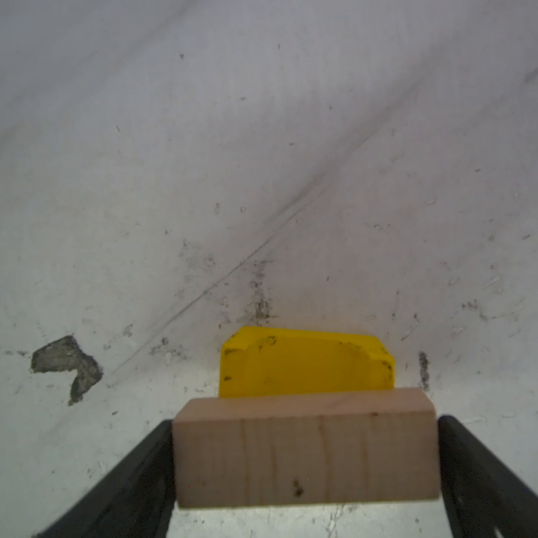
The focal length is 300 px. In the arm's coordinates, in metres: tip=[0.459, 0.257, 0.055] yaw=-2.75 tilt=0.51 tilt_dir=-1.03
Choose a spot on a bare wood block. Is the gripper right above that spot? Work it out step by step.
Bare wood block: at (332, 447)
Spot straight below the gripper: (301, 433)
Offset right in the picture ≈ 0.008 m
Offset up in the picture ≈ 0.002 m
Picture right, in the arm's axes = (cos(yaw), sin(yaw)) = (cos(-2.75), sin(-2.75)) = (-0.924, -0.382)
Picture up, in the arm's axes = (-sin(yaw), cos(yaw)) = (0.382, -0.924)
Move = offset right × picture right + offset up × picture up = 0.008 × (-0.924, -0.382) + 0.002 × (0.382, -0.924) = (-0.007, -0.005) m
Target = tip + move = (0.459, 0.257) + (-0.007, -0.005) = (0.452, 0.252) m
Length of the move = √((-0.007)² + (-0.005)²) = 0.009 m
Lined up (within 0.02 m)? 0.009 < 0.02, so yes
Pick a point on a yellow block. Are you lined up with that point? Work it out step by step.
Yellow block: at (272, 361)
Spot straight below the gripper: (301, 433)
Offset right in the picture ≈ -0.011 m
Offset up in the picture ≈ 0.018 m
Picture right, in the arm's axes = (cos(yaw), sin(yaw)) = (cos(-2.75), sin(-2.75)) = (-0.924, -0.382)
Picture up, in the arm's axes = (-sin(yaw), cos(yaw)) = (0.382, -0.924)
Move = offset right × picture right + offset up × picture up = -0.011 × (-0.924, -0.382) + 0.018 × (0.382, -0.924) = (0.017, -0.012) m
Target = tip + move = (0.459, 0.257) + (0.017, -0.012) = (0.476, 0.245) m
Length of the move = √(0.017² + (-0.012)²) = 0.021 m
Lined up (within 0.02 m)? 0.021 ≥ 0.02, so no
